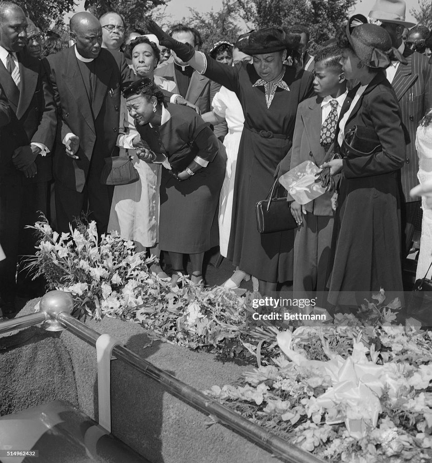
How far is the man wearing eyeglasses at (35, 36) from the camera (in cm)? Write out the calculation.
Edges: (27, 17), (39, 59)
Physical size: about 35.1 cm
Apparent size = sqrt((39 - 27)^2 + (59 - 17)^2) = 44 px
Focal length: about 590 px
Distance from the camera = focal length * physical size / apparent size = 590 * 35.1 / 44 = 470.7 cm
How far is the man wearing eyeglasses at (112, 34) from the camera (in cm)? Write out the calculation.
Edges: (111, 12), (114, 50)
Physical size: about 36.7 cm
Apparent size = sqrt((114 - 111)^2 + (50 - 12)^2) = 38 px
Distance from the camera = focal length * physical size / apparent size = 590 * 36.7 / 38 = 569.8 cm
